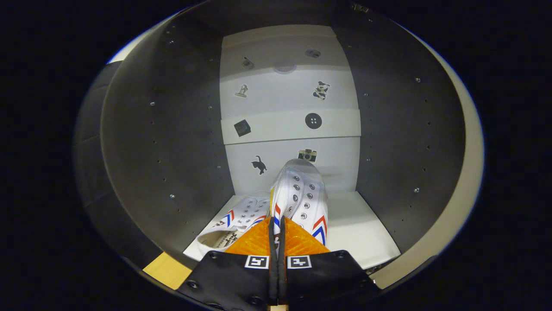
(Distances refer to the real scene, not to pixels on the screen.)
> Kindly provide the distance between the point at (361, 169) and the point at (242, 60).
About 44.3 cm
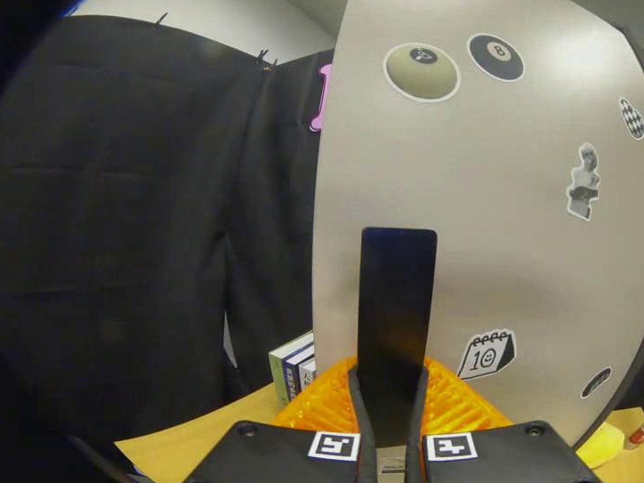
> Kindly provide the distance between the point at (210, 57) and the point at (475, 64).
About 108.5 cm
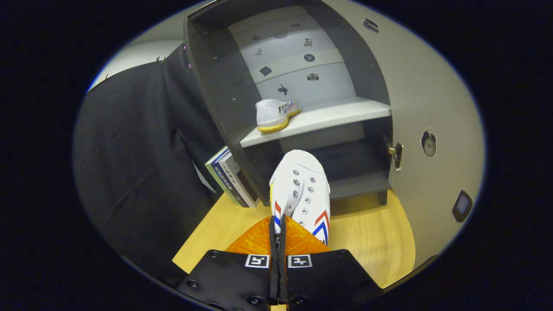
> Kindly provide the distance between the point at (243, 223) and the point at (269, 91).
About 55.3 cm
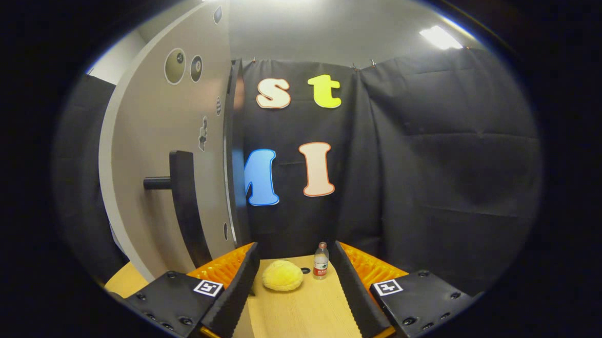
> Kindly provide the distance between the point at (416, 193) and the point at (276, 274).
About 75.2 cm
